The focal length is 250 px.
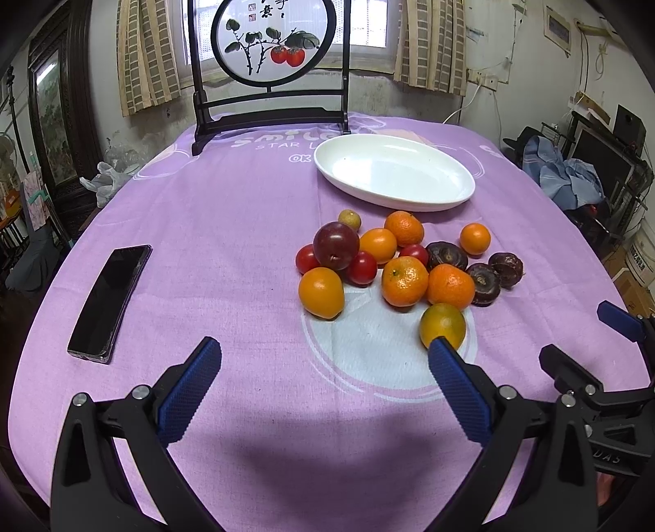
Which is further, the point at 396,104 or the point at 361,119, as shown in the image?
the point at 396,104

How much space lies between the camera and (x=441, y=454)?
12.6 cm

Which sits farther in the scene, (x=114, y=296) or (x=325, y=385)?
(x=114, y=296)

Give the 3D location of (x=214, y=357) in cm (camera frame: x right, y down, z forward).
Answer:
(-4.9, 3.9, 10.0)

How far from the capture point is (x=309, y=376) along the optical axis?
173 mm

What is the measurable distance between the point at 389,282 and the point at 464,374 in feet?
0.421

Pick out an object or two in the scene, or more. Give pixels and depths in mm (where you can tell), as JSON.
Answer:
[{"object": "black phone", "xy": [109, 303], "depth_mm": 202}, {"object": "dark plum", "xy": [336, 244], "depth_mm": 199}, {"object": "dark stand", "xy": [272, 61], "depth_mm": 401}, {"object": "small longan", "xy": [349, 220]}, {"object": "empty white oval plate", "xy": [393, 172], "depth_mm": 382}]

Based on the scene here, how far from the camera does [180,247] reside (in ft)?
0.873

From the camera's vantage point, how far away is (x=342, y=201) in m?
0.325

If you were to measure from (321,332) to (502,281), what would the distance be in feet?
0.644

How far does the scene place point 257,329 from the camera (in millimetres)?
200

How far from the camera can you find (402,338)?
7.62 inches

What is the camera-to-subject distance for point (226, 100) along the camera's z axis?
46.1 centimetres

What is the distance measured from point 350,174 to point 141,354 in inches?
14.30

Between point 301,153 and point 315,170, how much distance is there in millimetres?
76

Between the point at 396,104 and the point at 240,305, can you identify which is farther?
the point at 396,104

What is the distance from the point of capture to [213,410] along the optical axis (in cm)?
15.1

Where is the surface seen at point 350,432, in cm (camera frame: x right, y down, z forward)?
(1.8, 11.0, 14.4)
